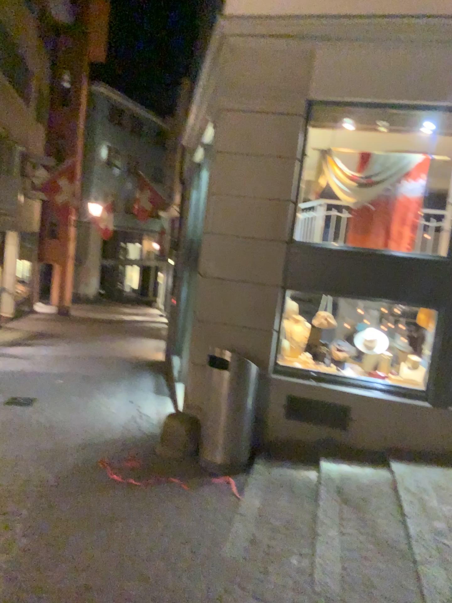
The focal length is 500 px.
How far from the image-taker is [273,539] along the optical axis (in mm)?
3414

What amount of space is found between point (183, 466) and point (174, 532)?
1224 mm

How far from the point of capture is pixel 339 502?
4.03 meters

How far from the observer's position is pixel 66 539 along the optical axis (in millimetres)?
3354

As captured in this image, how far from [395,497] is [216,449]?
162 cm

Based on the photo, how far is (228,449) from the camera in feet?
15.5

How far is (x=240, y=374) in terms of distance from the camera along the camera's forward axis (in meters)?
4.76

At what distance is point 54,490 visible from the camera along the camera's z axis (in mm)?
4117

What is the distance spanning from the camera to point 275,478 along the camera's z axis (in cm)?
457

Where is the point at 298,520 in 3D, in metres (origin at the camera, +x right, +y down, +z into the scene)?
(0.55, 1.68, 3.71)

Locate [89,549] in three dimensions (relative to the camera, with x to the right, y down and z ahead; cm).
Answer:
(-88, 164, 324)

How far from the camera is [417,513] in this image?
3.77 metres

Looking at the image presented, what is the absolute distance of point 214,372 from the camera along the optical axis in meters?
4.87

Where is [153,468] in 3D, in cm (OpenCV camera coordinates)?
(-67, 161, 464)
